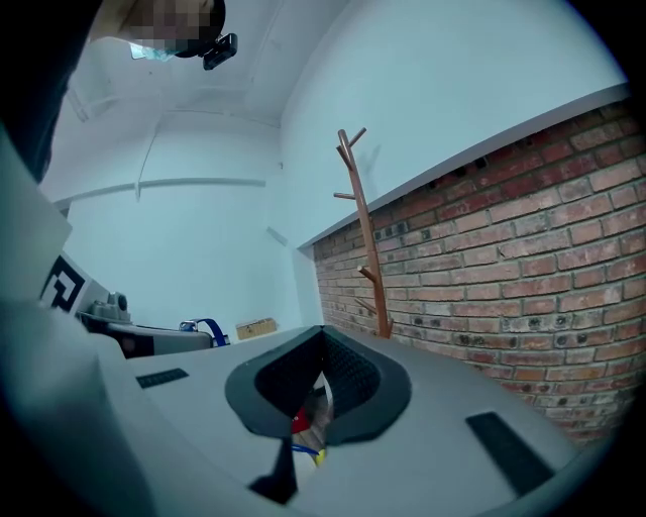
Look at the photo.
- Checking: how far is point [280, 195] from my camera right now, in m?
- Roughly 1.38 m.
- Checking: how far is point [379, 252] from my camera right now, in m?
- 0.74 m.
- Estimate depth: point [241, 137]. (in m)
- I'd say 1.27 m.
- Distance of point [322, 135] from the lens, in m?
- It's 0.80 m away.
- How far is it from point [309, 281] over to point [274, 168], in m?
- ~1.20 m
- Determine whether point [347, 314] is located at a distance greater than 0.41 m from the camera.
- yes
